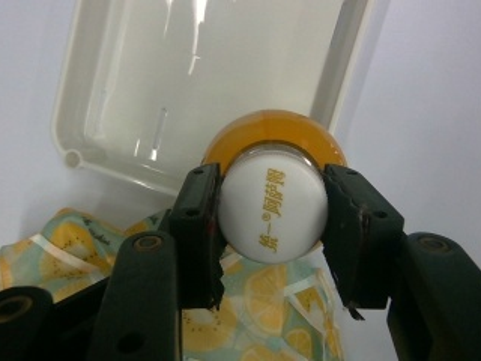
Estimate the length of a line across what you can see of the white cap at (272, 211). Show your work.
True span ≈ 3.3 cm
Endpoints: (272, 149), (272, 262)
Span in the image = 262 - 149 = 113 px
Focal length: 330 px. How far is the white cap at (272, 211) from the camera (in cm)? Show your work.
Depth = focal length · true span / span in the image = 330 · 3.3 / 113 = 9.6 cm
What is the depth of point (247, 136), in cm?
11.4
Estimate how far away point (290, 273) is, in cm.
23.6
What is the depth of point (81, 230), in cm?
24.1
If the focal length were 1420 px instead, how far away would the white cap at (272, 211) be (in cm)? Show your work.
Depth = focal length · true span / span in the image = 1420 · 3.3 / 113 = 41.5 cm
